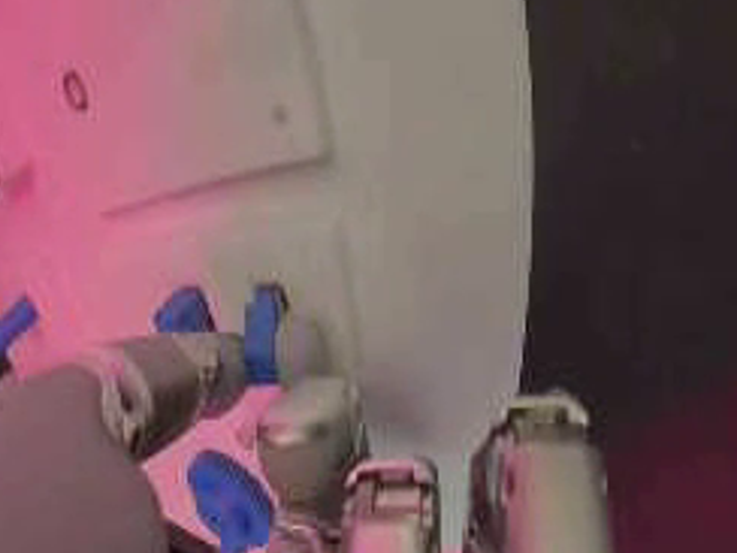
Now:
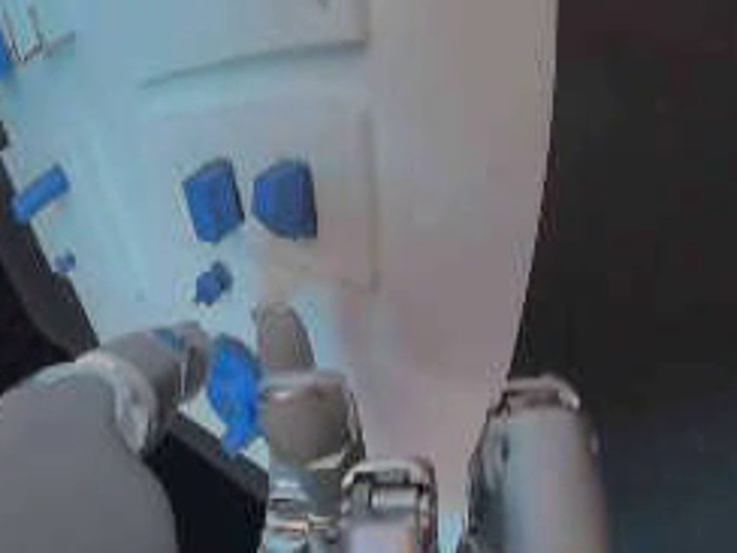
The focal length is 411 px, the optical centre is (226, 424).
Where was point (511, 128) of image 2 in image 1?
[491, 219]
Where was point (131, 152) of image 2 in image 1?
[98, 283]
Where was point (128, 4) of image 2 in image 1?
[80, 134]
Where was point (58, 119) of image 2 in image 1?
[23, 252]
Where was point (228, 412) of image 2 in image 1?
[221, 525]
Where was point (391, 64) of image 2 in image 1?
[359, 172]
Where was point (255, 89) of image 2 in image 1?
[219, 213]
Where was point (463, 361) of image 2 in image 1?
[459, 452]
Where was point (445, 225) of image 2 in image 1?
[429, 326]
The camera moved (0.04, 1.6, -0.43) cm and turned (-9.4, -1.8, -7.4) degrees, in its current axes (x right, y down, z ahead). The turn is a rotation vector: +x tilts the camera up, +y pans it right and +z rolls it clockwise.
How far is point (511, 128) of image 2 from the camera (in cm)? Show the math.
In image 1: (491, 219)
Lens distortion: too large to triangulate
Depth: about 8.0 cm
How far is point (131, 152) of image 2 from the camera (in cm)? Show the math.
In image 1: (98, 283)
Lens distortion: too large to triangulate
Depth: about 18.9 cm
